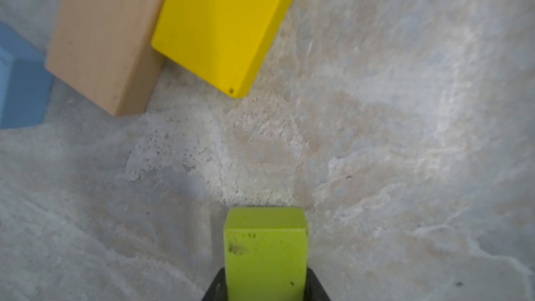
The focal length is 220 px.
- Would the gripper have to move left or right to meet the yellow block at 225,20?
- left
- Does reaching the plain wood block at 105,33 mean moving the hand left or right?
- left
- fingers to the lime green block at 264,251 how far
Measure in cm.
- 2.7 centimeters
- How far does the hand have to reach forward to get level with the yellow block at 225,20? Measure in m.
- 0.007 meters
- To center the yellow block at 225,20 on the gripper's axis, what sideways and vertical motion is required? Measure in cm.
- left by 1.2 centimeters, up by 9.2 centimeters
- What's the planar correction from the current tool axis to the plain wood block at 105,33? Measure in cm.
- left by 5.0 centimeters, up by 8.9 centimeters
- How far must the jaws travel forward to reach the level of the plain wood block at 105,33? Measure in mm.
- 13 millimeters
